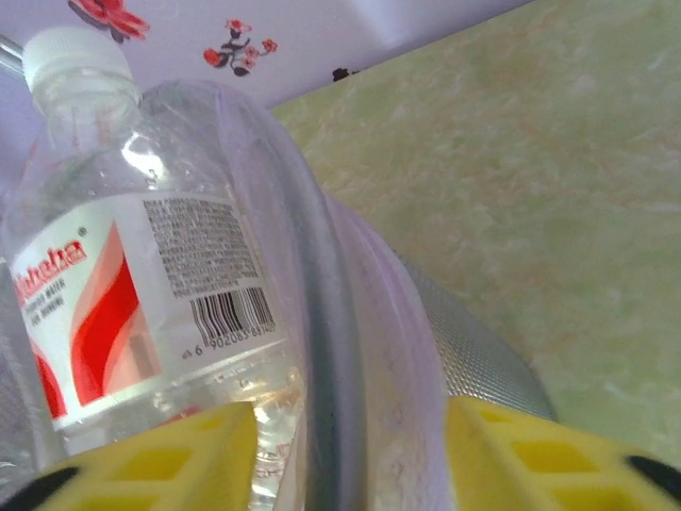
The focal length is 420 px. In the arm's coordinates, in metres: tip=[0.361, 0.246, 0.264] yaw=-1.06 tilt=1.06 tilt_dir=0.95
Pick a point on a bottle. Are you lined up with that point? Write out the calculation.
Bottle: pixel (150, 311)
Where the gripper would land, going straight down: (579, 446)
Gap right in the image ≈ -0.034 m
Gap up in the image ≈ 0.024 m
Image right, in the arm's axes = (cos(yaw), sin(yaw)) = (cos(-1.06), sin(-1.06)) = (0.489, -0.872)
Image up, in the arm's axes = (-sin(yaw), cos(yaw)) = (0.872, 0.489)
Move = gap right * image right + gap up * image up = -0.034 * (0.489, -0.872) + 0.024 * (0.872, 0.489) = (0.004, 0.041) m
New position = tip + move = (0.361, 0.246) + (0.004, 0.041) = (0.365, 0.287) m
Distance to move = sqrt(0.004^2 + 0.041^2) = 0.041 m
Lined up (within 0.02 m)? 0.041 >= 0.02, so no
